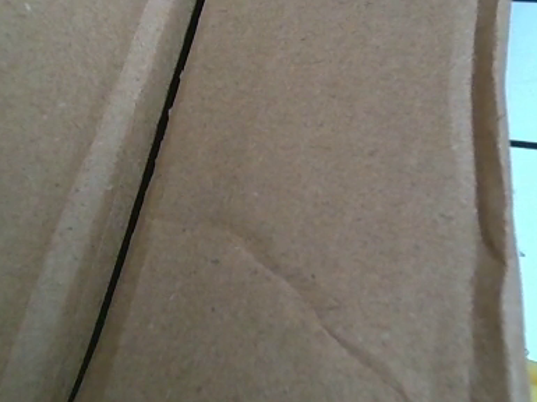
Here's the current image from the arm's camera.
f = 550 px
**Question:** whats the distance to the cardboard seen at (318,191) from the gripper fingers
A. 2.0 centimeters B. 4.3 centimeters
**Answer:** B. 4.3 centimeters

